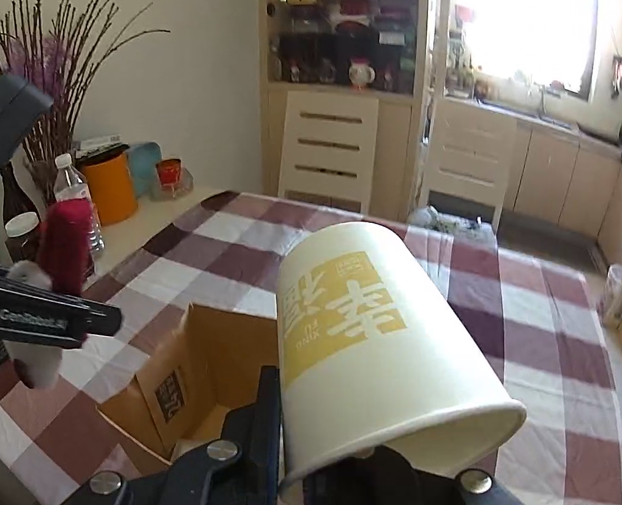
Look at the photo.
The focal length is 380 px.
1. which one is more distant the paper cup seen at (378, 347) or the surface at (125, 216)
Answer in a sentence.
The more distant is the surface at (125, 216).
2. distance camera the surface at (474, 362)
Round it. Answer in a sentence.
The surface at (474, 362) sits about 9 centimetres away.
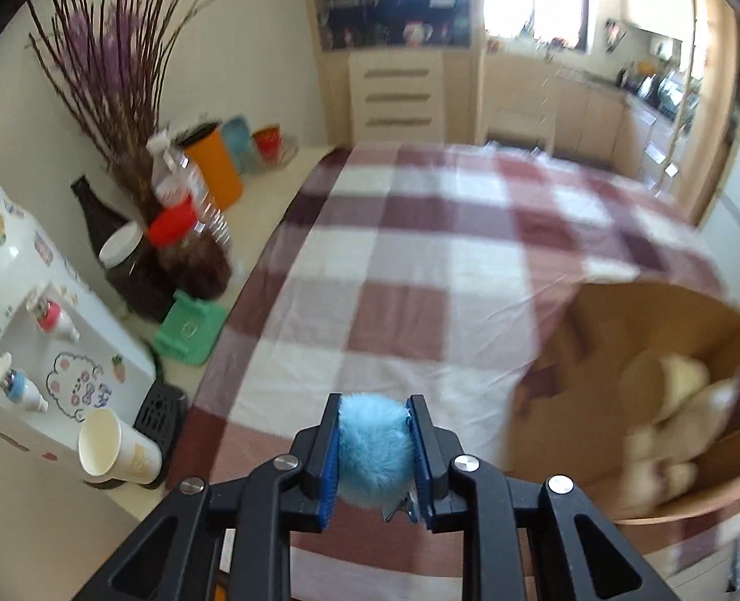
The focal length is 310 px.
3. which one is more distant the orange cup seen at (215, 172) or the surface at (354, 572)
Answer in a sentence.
The more distant is the orange cup seen at (215, 172).
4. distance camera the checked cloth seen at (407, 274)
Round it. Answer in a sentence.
The checked cloth seen at (407, 274) sits about 34 centimetres away.
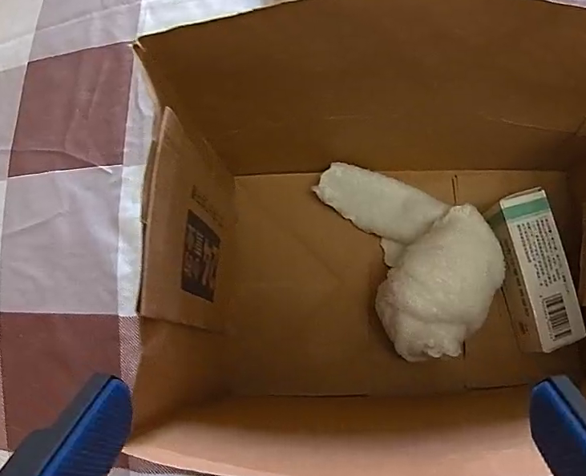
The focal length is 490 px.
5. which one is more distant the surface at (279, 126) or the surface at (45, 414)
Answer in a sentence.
The more distant is the surface at (45, 414).
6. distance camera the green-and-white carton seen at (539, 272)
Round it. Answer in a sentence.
The green-and-white carton seen at (539, 272) sits about 25 centimetres away.
